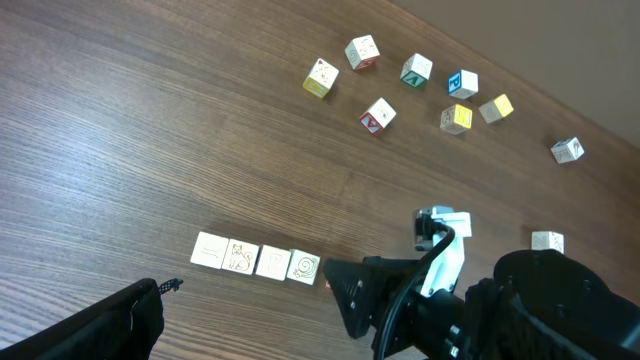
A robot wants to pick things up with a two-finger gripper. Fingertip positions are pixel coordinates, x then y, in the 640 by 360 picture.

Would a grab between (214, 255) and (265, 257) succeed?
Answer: No

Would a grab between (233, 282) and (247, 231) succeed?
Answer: Yes

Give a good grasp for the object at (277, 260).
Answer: [[250, 283], [260, 235]]

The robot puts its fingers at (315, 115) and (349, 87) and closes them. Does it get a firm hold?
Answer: No

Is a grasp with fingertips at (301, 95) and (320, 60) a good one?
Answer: Yes

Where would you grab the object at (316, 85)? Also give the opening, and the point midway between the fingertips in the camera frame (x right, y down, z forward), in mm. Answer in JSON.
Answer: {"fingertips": [[301, 70], [335, 93]], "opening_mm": 51, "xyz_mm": [-4, -125, 412]}

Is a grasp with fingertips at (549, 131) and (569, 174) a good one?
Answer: Yes

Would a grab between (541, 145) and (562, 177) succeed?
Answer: No

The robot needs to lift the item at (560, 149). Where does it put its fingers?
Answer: [[550, 135], [571, 166]]

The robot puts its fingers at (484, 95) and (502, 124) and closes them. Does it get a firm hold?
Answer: Yes

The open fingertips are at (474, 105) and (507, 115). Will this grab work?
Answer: Yes

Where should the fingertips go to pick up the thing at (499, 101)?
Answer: [[491, 90], [496, 133]]

